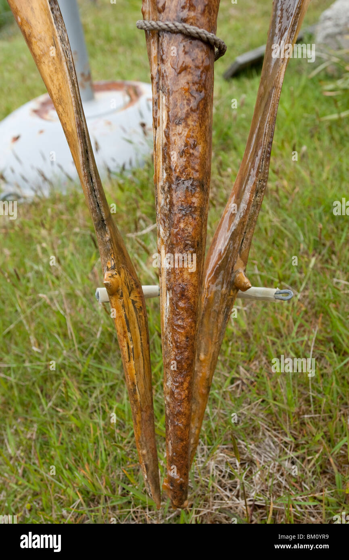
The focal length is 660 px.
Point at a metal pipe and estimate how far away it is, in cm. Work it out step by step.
Position in the image: (243, 295)
Edge pixels: (95, 294), (292, 294)
Size in pixels = 292 − 95 = 197 px
Actual size ≈ 29.2 cm
Depth = focal length × actual size / size in pixels = 660 × 29.2 / 197 = 97.8 cm
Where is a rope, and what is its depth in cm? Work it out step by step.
Position in the image: (186, 32)
Edge pixels: (140, 19), (225, 45)
Size in pixels = √((225 − 140)² + (45 − 19)²) = 89 px
Actual size ≈ 11.1 cm
Depth = focal length × actual size / size in pixels = 660 × 11.1 / 89 = 82.3 cm
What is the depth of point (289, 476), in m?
1.140
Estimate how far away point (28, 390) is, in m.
1.376
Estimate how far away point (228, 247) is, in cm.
94.9
